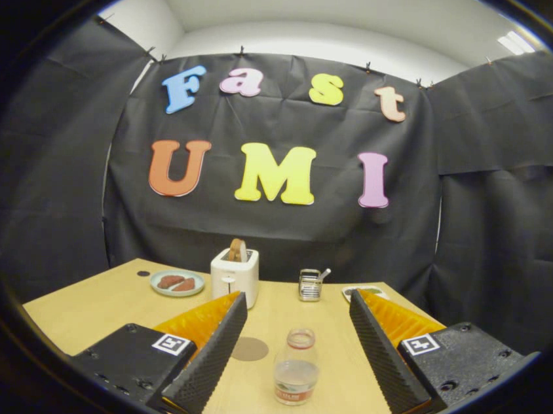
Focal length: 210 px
camera depth of the surface at x=162, y=179 = 943 mm
direct distance the surface at x=401, y=87–the surface at x=366, y=334 = 1507 mm
the surface at x=162, y=179 distance from the surface at x=321, y=53 = 1333 mm
the surface at x=134, y=229 observed depth = 930 mm
range to the surface at x=401, y=87 = 989 mm
viewer distance to the surface at x=321, y=53 = 1064 mm
the surface at x=377, y=97 camera depth = 985 mm
